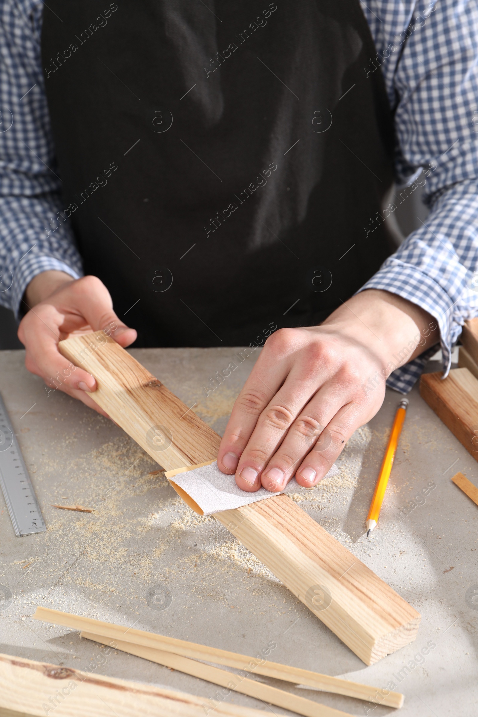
[request] If you measured the folded sandpaper sheet at column 222, row 490 with a tape, what would you get along its longest side? Measure in mm.
[reply] About 150mm.
[request] Compute the depth of the yellow pencil at column 386, row 466 in camera coordinates. Measure in mm.
[reply] About 796mm.
[request] Estimate how far from the lens the folded sandpaper sheet at column 222, row 490 is. Measure in mm.
[reply] About 720mm.
[request] Say how far the folded sandpaper sheet at column 222, row 490 is from the yellow pencil at column 386, row 466. Measure in mm.
[reply] About 183mm.
